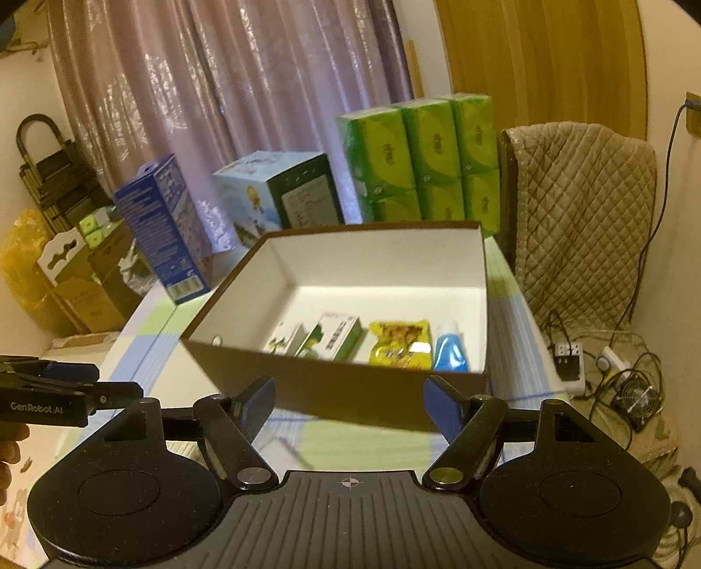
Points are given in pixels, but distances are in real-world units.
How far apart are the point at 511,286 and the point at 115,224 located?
5.096ft

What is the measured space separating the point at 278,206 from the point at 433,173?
0.252 m

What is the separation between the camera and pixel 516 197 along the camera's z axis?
556 mm

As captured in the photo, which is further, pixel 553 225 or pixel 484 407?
pixel 553 225

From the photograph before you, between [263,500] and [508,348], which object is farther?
[508,348]

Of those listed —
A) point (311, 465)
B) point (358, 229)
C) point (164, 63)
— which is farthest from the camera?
point (164, 63)

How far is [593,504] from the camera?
3.9 cm

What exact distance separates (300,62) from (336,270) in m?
1.155

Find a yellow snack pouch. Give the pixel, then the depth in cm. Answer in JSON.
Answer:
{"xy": [398, 344], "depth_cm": 40.8}

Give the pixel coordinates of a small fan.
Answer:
[635,401]

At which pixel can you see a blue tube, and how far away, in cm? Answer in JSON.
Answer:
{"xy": [448, 352], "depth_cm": 37.6}

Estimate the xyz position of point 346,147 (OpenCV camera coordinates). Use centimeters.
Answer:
(-0.5, -24.0, 46.9)

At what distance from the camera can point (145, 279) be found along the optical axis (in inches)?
44.48

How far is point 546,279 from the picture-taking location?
2.103ft

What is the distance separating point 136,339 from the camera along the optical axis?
580 millimetres

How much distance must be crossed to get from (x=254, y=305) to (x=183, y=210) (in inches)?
12.22

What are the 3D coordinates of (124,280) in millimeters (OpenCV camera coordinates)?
(-885, -85, 1061)

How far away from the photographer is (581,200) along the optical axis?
1.746 ft

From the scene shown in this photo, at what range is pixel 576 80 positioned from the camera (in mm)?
425

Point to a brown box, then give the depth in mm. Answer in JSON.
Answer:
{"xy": [332, 387], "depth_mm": 309}

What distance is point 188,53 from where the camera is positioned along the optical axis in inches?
39.82
